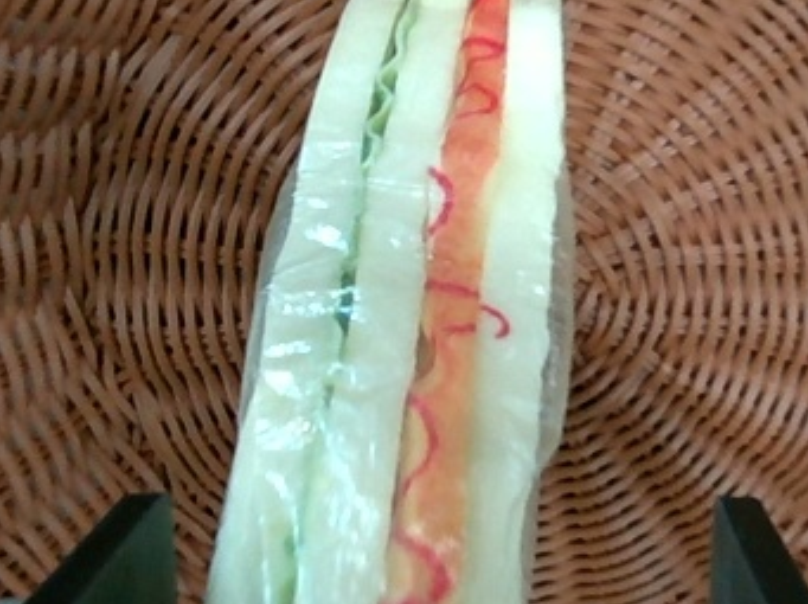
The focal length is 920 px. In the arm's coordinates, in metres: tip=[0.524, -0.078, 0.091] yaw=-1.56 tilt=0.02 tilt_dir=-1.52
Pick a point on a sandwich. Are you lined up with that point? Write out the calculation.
Sandwich: at (404, 394)
Where the gripper would land: (450, 510)
Gap right in the image: about -0.007 m
Gap up in the image: about 0.026 m
Image right, in the arm's axes = (cos(yaw), sin(yaw)) = (cos(-1.56), sin(-1.56)) = (0.011, -1.000)
Image up, in the arm's axes = (-sin(yaw), cos(yaw)) = (1.000, 0.011)
Move = gap right * image right + gap up * image up = -0.007 * (0.011, -1.000) + 0.026 * (1.000, 0.011) = (0.026, 0.007) m
Goal = tip + move = (0.524, -0.078) + (0.026, 0.007) = (0.550, -0.071) m
Length of the move = sqrt(0.026^2 + 0.007^2) = 0.027 m
Lined up (within 0.02 m)? 0.027 >= 0.02, so no
